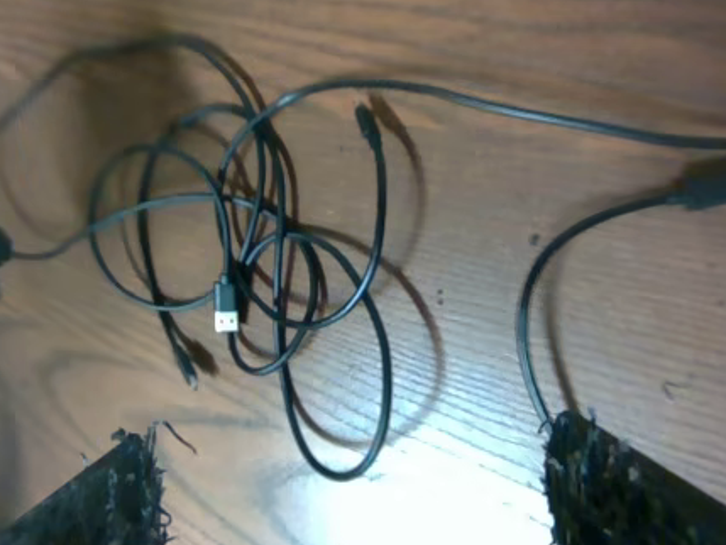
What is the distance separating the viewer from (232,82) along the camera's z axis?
33.2 centimetres

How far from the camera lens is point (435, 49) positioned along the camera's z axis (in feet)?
0.919

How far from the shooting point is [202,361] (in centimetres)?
34.1

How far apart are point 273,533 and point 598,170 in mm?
263

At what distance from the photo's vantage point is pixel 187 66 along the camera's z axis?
348 millimetres

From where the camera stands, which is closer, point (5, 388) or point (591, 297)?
point (591, 297)

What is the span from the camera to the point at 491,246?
268 millimetres

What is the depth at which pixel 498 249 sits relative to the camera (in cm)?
26.7

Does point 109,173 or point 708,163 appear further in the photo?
point 109,173

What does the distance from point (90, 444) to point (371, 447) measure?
22.3 cm

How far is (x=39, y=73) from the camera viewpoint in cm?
41.0

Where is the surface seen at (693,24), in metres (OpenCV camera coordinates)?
(0.137, -0.103, 0.234)

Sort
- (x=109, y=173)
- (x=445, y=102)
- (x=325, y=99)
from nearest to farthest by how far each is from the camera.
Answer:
(x=445, y=102) → (x=325, y=99) → (x=109, y=173)

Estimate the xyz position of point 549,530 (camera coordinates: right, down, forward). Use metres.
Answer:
(0.086, 0.119, 0.257)

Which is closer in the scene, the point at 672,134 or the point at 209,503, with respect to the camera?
the point at 672,134

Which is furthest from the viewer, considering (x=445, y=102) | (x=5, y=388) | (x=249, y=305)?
(x=5, y=388)

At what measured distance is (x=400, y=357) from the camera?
0.942 ft

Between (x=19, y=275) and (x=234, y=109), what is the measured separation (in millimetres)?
235

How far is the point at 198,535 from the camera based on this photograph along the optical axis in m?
0.342

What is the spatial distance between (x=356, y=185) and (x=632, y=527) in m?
0.242

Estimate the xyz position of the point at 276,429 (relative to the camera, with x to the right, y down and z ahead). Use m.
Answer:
(-0.051, 0.091, 0.318)

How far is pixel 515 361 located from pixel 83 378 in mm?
303

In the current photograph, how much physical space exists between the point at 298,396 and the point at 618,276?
0.581 feet
